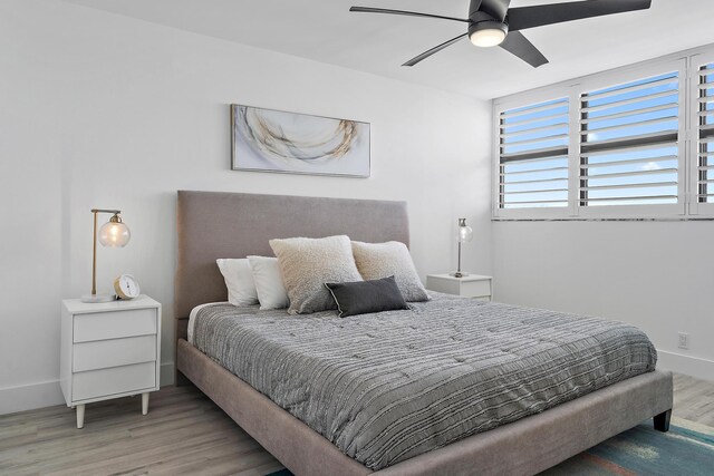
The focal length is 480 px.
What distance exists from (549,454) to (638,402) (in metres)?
0.74

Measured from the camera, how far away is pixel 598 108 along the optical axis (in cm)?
412

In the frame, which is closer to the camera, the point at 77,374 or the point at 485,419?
the point at 485,419

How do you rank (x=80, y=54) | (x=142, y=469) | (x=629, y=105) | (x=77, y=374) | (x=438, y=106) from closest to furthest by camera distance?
(x=142, y=469) → (x=77, y=374) → (x=80, y=54) → (x=629, y=105) → (x=438, y=106)

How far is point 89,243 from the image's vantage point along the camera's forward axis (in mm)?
3014

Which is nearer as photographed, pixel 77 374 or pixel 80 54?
pixel 77 374

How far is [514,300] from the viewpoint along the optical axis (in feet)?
15.9

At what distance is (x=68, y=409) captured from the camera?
283 centimetres

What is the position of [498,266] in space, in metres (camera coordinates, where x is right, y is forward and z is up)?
(1.47, 5.03, -0.30)

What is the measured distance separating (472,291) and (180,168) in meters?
2.59

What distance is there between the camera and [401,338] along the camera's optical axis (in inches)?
88.9

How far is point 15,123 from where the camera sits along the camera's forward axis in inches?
109

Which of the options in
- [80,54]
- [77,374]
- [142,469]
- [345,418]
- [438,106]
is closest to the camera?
[345,418]

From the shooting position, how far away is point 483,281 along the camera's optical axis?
4.32 m

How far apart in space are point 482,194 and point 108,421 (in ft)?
12.8

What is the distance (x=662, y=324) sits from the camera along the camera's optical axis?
12.3 feet

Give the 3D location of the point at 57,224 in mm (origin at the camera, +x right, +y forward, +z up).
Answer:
(-1806, 2910, 81)

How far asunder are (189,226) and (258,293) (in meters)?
0.67

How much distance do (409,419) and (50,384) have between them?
7.95 feet

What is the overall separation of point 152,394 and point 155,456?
90 cm

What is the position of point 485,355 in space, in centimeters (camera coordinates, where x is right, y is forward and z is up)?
(53, 197, -48)

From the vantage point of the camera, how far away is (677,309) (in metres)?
3.66
